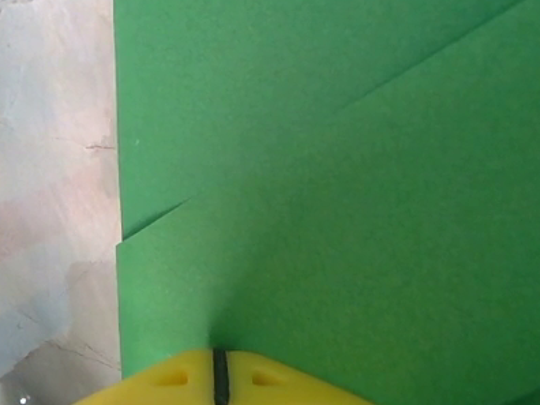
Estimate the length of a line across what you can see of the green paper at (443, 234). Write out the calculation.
Real size ≈ 3.6 cm
Opposite edges: (363, 100), (535, 387)
Size in the image = √((535 − 363)² + (387 − 100)²) = 335 px
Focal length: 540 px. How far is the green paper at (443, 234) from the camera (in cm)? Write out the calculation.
Depth = focal length × real size ÷ size in the image = 540 × 3.6 ÷ 335 = 5.8 cm
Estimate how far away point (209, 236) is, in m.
0.084
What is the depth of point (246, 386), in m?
0.076
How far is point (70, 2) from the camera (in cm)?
8.8
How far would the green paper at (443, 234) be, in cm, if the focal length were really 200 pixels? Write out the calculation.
Depth = focal length × real size ÷ size in the image = 200 × 3.6 ÷ 335 = 2.1 cm
